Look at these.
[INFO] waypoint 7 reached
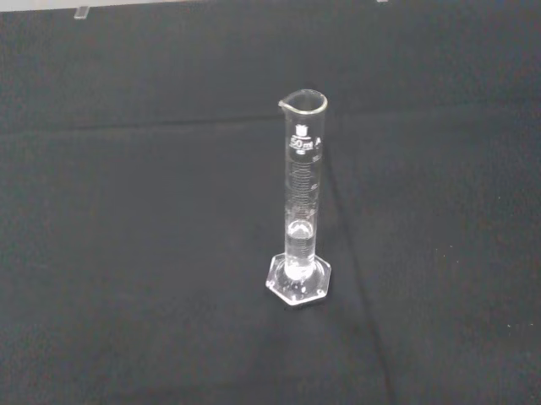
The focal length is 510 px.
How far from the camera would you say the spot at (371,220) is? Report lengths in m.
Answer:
The depth is 0.534 metres.
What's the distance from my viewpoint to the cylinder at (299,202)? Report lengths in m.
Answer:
It's roughly 0.397 metres from the lens.
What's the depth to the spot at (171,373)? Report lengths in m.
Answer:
Estimated at 0.420 metres.
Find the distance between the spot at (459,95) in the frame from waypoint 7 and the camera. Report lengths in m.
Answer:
I'd say 0.690 metres.
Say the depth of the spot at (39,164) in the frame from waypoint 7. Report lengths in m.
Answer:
Around 0.597 metres.
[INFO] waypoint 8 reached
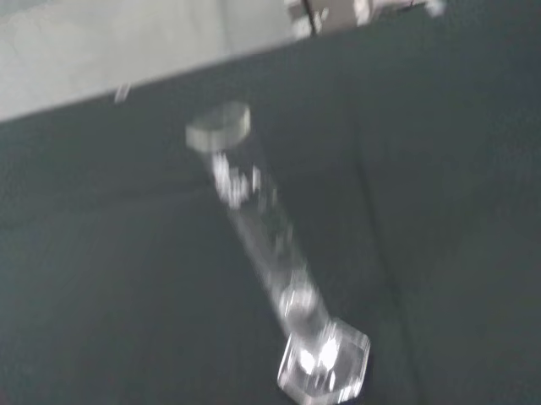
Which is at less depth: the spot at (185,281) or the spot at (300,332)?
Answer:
The spot at (300,332) is nearer the lens.
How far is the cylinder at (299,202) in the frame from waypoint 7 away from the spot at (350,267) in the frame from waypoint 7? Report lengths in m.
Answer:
Straight line: 0.125 metres.
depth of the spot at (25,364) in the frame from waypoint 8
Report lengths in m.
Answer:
Roughly 0.425 metres from the viewpoint.
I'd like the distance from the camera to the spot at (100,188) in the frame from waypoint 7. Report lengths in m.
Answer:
It's about 0.570 metres away.
